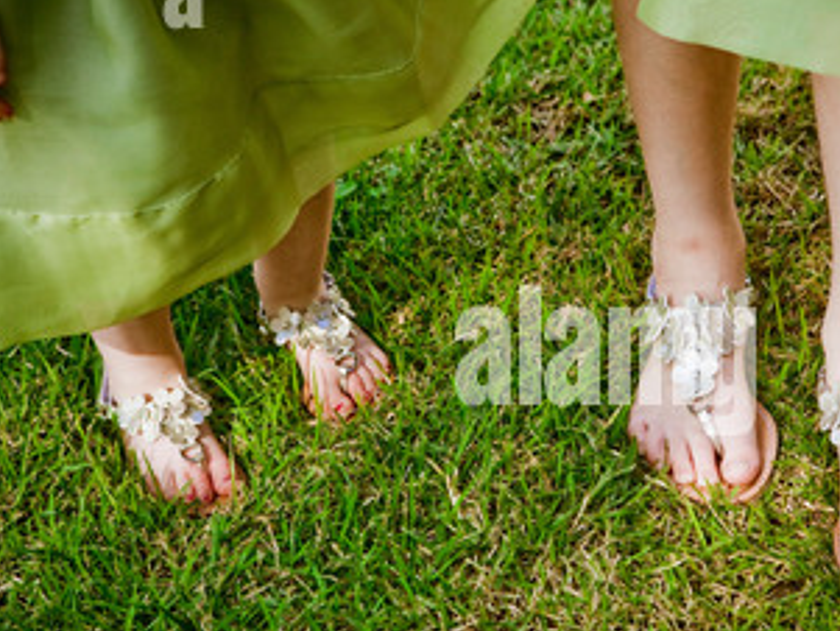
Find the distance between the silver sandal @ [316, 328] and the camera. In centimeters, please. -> The depth is 140.0 cm.
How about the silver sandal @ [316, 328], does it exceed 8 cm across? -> No.
